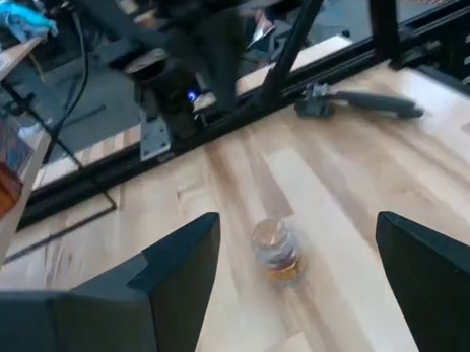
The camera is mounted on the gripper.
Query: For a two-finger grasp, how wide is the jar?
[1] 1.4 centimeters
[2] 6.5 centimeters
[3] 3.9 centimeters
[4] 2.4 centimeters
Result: [3]
